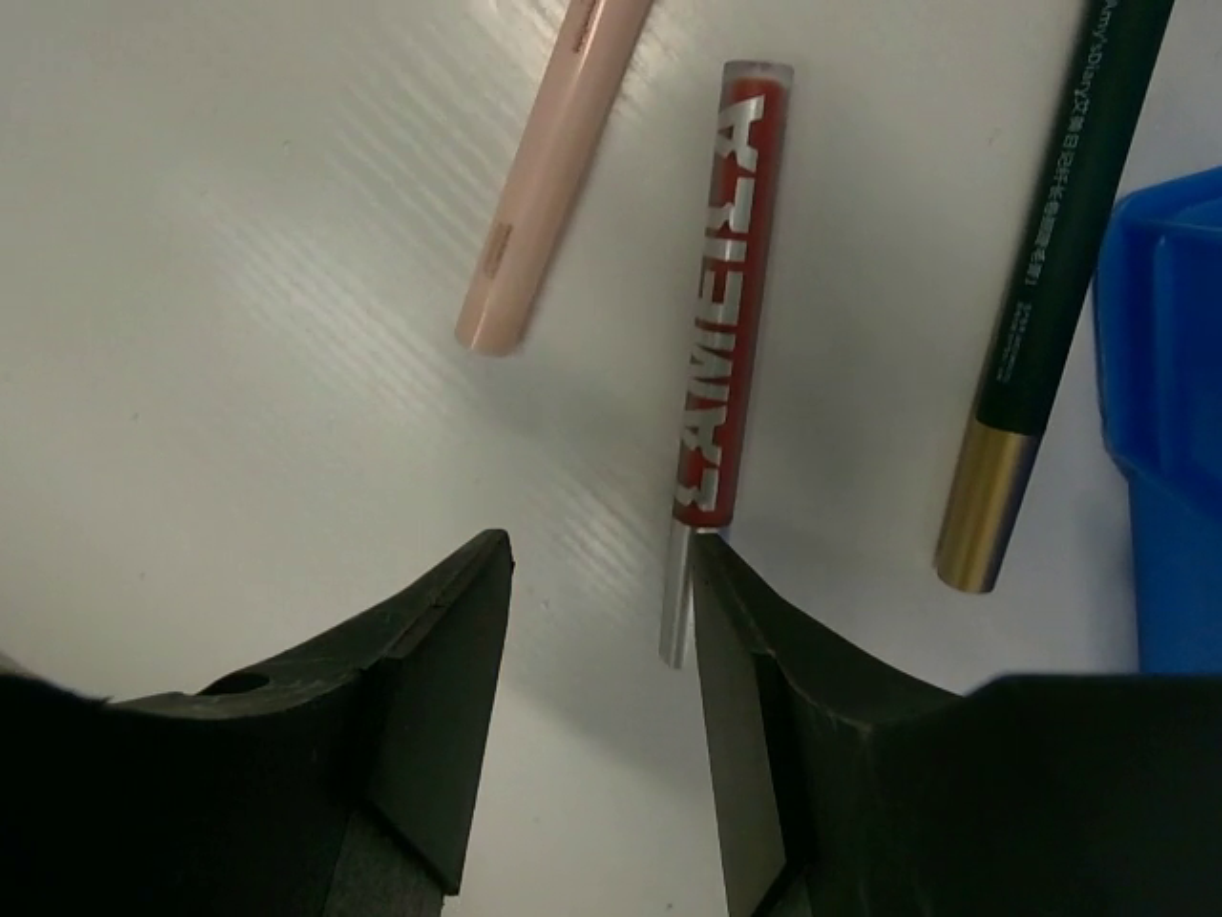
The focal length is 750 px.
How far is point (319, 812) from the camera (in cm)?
6.1
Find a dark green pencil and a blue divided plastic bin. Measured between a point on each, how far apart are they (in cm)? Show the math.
Dark green pencil: at (1121, 29), depth ~ 13.1 cm
Blue divided plastic bin: at (1159, 262), depth ~ 13.5 cm
Offset in the image plane ~ 4.1 cm
Depth offset = 13.5 - 13.1 = 0.4 cm
Straight-line distance = sqrt(offset in the image plane**2 + depth offset**2) = sqrt(4.1**2 + 0.4**2) = 4.1 cm
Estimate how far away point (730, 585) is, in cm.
11.2
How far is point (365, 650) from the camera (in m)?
0.087
